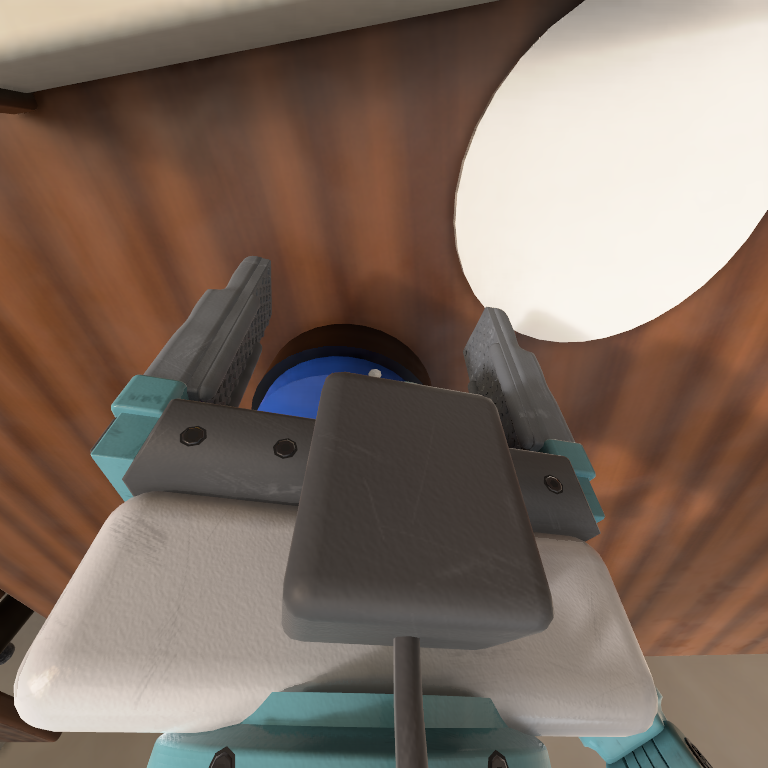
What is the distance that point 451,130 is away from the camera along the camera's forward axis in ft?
0.47

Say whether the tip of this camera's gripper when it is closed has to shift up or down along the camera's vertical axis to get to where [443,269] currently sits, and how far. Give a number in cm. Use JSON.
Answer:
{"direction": "up", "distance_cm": 2.5}

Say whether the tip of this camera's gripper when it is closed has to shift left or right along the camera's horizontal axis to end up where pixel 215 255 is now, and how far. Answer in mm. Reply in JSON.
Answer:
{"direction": "left", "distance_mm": 84}

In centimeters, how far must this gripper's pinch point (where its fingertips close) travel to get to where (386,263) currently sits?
3.4

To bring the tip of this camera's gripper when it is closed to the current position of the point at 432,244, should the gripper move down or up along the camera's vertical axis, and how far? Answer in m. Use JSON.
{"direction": "up", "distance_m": 0.036}

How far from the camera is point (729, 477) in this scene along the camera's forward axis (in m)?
0.25

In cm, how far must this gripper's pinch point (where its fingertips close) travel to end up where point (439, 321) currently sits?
4.9

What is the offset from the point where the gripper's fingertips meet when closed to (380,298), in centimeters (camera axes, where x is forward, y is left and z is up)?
(2.9, -0.1, 1.3)

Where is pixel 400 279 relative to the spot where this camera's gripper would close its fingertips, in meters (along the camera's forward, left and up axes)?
(0.023, -0.012, 0.021)

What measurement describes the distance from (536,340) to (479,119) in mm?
113

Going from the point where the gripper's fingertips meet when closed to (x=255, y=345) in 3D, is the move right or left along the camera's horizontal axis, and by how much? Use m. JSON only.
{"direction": "left", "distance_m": 0.048}

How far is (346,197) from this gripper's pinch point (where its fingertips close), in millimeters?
55

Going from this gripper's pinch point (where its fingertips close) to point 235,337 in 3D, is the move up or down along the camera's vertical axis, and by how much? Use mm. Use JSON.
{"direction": "down", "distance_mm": 20}

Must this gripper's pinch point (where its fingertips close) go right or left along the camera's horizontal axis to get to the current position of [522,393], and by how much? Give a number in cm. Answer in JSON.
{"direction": "right", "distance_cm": 5.0}

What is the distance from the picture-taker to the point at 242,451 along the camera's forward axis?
2.59 inches

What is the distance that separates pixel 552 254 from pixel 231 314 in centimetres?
14.8

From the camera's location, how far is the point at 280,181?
154mm

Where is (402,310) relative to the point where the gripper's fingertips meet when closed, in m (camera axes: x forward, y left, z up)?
(0.032, -0.013, 0.007)

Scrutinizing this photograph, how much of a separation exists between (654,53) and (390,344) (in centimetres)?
15.2

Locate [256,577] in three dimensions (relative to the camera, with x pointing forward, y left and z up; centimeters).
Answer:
(5.1, 2.0, -3.0)
